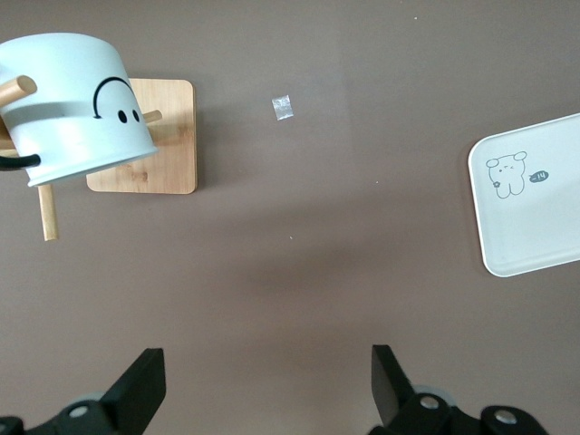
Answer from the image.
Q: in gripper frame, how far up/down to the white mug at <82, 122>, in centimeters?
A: up 12.1
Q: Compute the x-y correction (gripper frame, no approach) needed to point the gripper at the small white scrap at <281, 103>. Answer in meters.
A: left 0.007 and up 0.199
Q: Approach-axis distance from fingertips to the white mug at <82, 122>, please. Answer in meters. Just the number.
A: 0.076
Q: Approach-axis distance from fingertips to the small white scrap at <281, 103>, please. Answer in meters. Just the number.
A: 0.353
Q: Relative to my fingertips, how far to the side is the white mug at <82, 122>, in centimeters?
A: left 12.9
